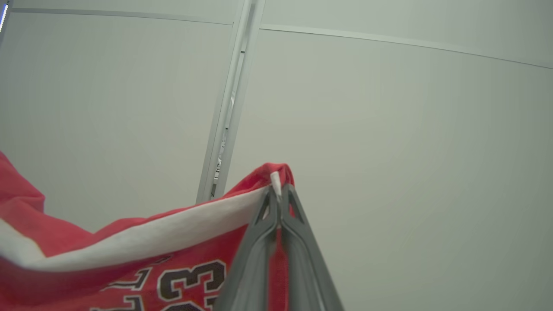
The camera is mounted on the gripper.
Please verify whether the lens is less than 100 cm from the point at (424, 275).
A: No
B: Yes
B
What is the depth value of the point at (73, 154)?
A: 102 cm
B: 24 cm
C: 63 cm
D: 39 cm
C
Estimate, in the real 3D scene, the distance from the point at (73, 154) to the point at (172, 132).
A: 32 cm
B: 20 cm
A
